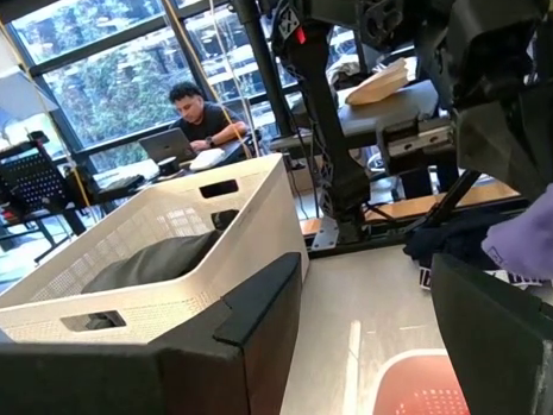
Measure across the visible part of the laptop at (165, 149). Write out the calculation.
Actual size ~ 26.9 cm
Opposite edges: (149, 155), (189, 141)
Size in the image = sqrt((189 - 149)**2 + (155 - 141)**2) = 42 px
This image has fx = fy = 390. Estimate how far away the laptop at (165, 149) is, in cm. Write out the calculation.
Distance from the camera = focal length * actual size / size in the image = 390 * 26.9 / 42 = 249.8 cm
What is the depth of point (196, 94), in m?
2.55
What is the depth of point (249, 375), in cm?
6.2
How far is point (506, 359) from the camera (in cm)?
6.8
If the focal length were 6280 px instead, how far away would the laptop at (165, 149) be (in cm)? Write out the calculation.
Distance from the camera = focal length * actual size / size in the image = 6280 * 26.9 / 42 = 4022.2 cm
